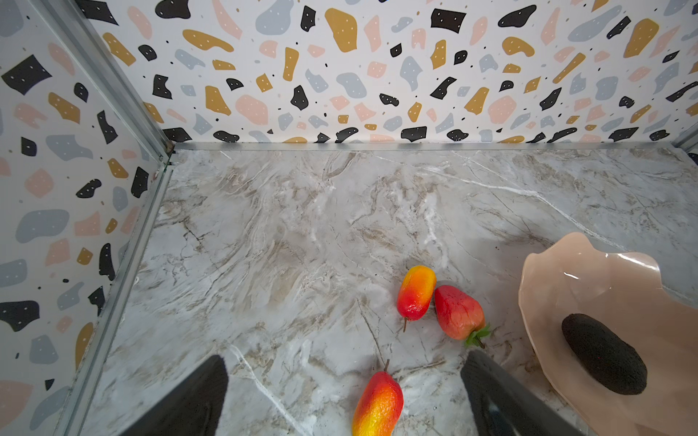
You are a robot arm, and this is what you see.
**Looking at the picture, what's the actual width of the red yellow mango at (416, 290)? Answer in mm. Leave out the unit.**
42

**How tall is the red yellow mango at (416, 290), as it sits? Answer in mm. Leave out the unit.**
41

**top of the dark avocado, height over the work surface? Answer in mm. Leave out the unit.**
59

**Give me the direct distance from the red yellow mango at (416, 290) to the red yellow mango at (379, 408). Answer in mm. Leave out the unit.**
137

